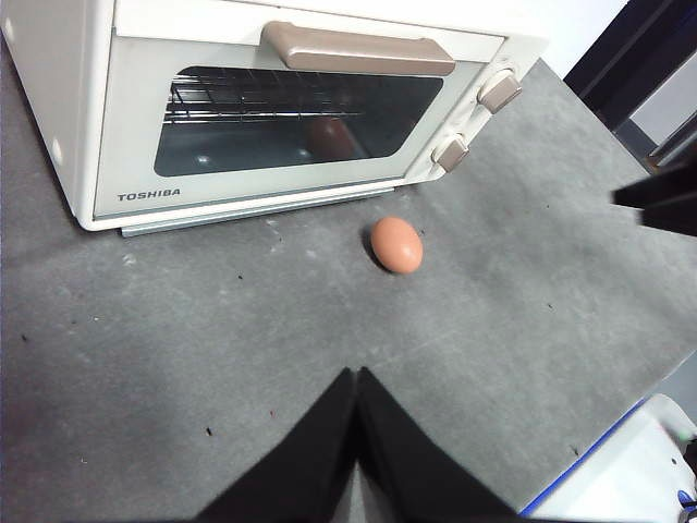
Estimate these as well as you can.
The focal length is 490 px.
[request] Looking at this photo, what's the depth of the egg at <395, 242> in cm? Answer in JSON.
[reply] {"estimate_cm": 45.2}
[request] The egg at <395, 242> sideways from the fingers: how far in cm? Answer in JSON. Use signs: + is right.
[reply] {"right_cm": 3.5}
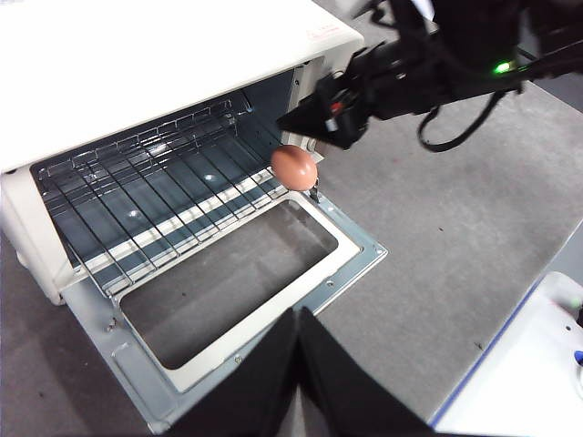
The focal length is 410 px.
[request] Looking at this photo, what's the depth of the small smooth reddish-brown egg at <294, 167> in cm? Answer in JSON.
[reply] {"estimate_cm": 41.5}
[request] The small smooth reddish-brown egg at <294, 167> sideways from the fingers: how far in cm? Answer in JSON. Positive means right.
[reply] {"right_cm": -0.5}
